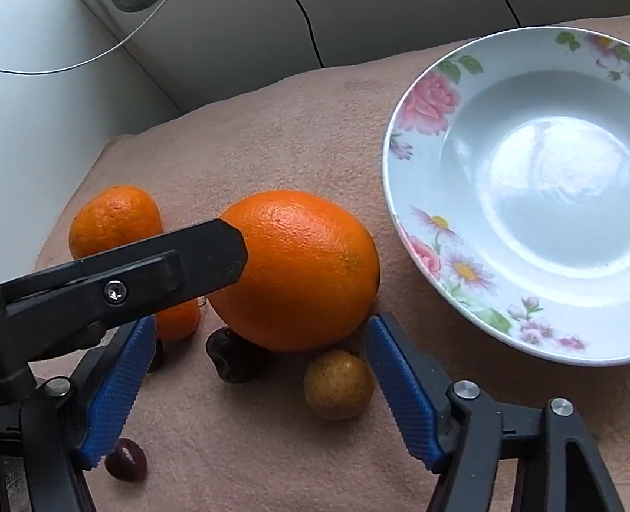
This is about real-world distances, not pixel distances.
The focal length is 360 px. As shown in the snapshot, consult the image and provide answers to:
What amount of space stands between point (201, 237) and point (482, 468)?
0.272 feet

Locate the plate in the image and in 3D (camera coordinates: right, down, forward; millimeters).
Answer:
[425,110], at (57, -70, 164)

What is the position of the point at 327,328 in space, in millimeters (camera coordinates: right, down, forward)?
(5, 25, 125)

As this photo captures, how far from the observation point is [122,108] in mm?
423

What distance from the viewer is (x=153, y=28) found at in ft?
1.251

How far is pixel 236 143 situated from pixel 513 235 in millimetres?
208

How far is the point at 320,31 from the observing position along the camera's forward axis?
358mm

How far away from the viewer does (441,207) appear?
0.144 m

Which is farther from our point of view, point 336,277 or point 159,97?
point 159,97

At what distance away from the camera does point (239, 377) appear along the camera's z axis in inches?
6.05

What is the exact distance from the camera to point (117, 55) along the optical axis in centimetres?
40.6

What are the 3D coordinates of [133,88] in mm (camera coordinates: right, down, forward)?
(-258, -241, 436)

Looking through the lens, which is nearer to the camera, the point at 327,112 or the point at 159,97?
the point at 327,112

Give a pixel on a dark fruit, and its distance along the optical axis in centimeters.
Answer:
[231, 356], 15.1 centimeters

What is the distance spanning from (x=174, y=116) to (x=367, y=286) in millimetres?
508

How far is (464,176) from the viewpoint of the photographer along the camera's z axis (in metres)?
0.157

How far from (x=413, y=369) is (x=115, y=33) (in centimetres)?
55.3

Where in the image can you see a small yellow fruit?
[337, 385]

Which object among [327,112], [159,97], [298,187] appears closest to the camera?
[298,187]

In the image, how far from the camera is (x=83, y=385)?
2.62 inches
